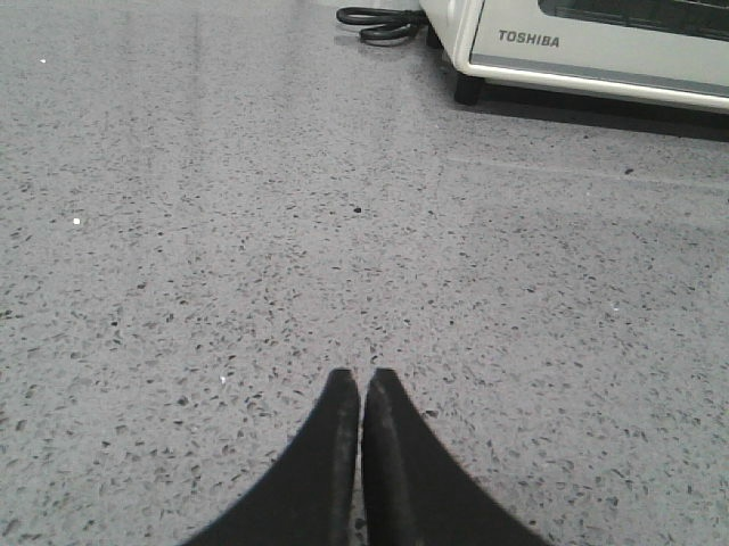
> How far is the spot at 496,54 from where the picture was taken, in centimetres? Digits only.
36.3
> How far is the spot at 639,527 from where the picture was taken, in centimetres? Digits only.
15.0
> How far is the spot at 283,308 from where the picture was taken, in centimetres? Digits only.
20.0
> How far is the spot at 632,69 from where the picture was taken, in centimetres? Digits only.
36.9
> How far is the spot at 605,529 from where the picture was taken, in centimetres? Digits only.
14.8
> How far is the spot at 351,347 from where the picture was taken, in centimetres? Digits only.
18.9
